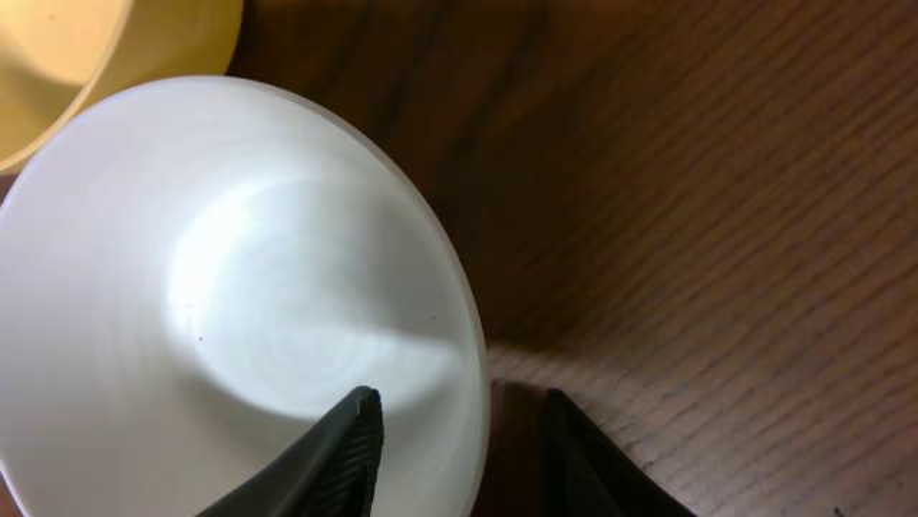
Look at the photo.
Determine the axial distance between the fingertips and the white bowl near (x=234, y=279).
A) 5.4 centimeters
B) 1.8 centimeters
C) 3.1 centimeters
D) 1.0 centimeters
A) 5.4 centimeters

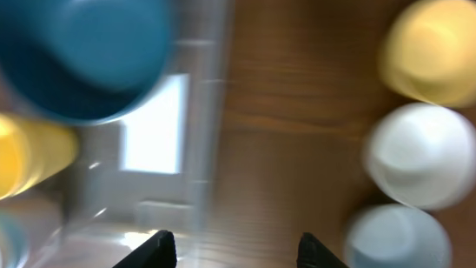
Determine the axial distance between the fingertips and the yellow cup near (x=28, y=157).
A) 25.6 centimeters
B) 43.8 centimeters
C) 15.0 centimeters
C) 15.0 centimeters

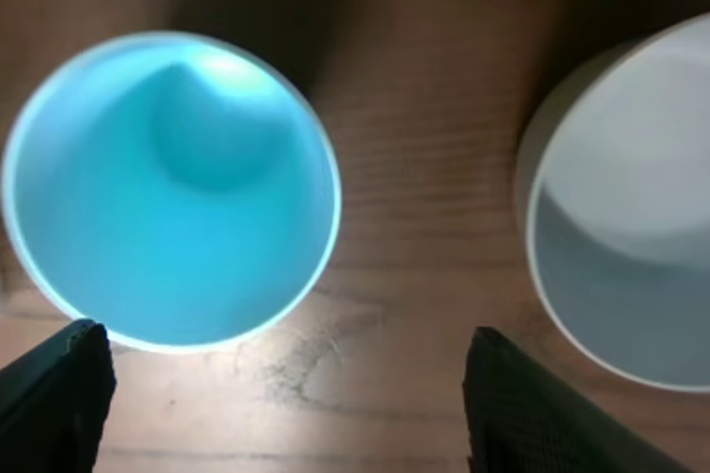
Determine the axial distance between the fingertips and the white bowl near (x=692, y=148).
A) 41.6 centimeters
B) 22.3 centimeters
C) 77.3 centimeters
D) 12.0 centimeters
D) 12.0 centimeters

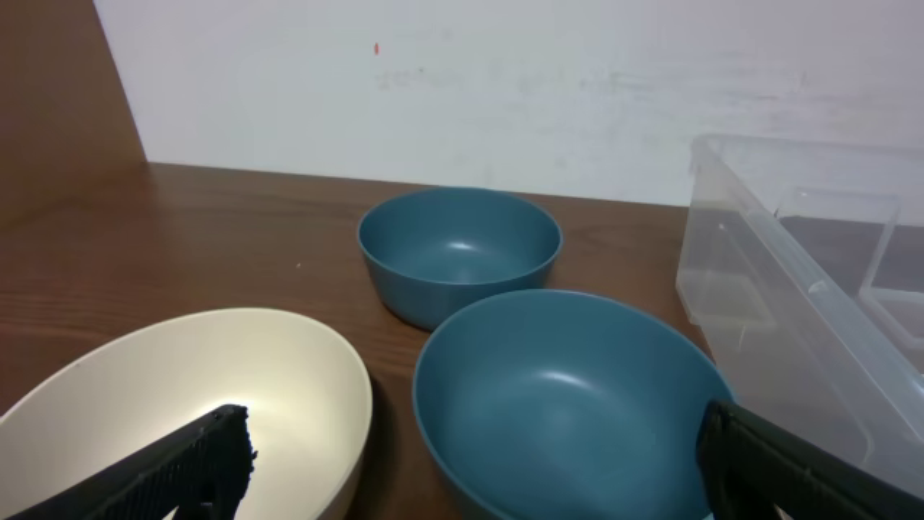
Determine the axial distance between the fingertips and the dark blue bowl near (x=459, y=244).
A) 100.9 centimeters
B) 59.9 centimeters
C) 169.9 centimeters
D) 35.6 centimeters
D) 35.6 centimeters

